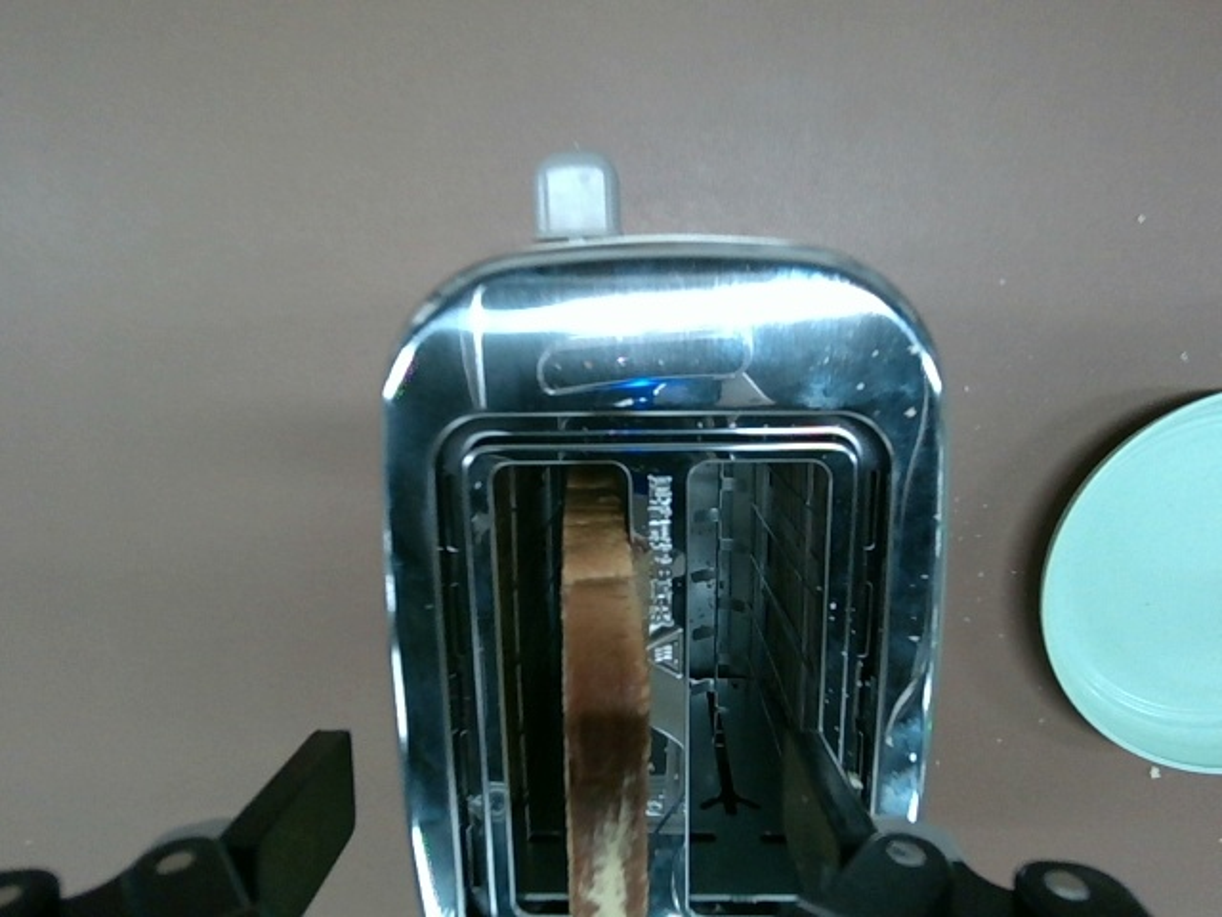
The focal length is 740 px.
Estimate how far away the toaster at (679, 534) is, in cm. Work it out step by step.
True span: about 14.8 cm
Edge pixels: (386, 534), (942, 534)
Span in the image = 942 - 386 = 556 px
Depth = focal length * true span / span in the image = 740 * 14.8 / 556 = 19.7 cm
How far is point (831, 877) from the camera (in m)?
0.11
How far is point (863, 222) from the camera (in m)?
0.35
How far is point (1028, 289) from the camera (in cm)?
35.6
